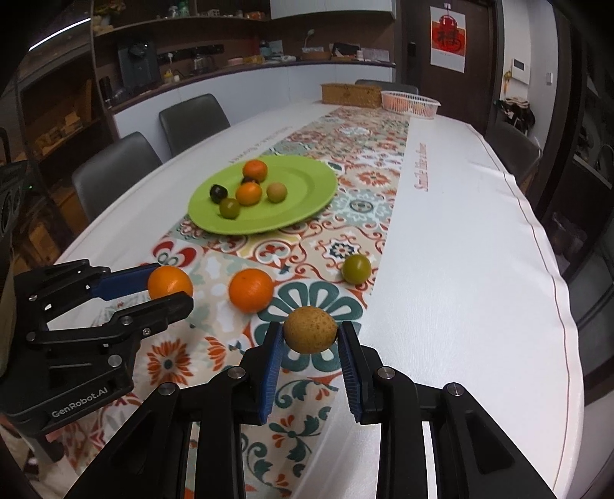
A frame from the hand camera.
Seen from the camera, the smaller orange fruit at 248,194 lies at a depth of 29.9 cm.
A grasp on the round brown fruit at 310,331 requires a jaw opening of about 2.6 cm.
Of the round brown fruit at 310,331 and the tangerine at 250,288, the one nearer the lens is the round brown fruit.
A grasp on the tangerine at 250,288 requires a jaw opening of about 3.8 cm.
